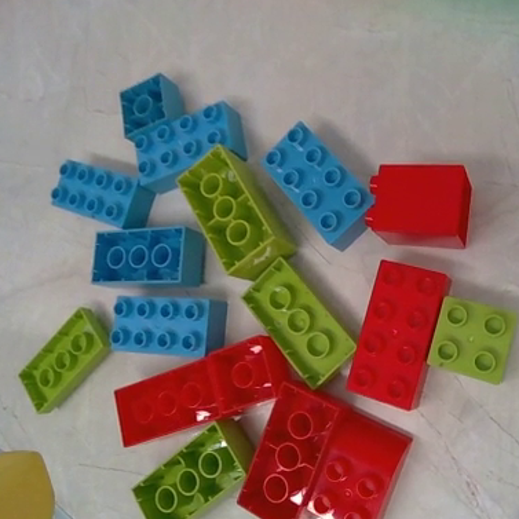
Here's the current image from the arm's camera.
With respect to the fingers, the blue lego seen at [170, 146] is located on the left.
Relative to the jaws, the side-to-side position of the blue brick seen at [320, 185] is 0.3 cm right.
The separation between the fingertips and the small red block seen at [390, 368] measures 15.7 cm.
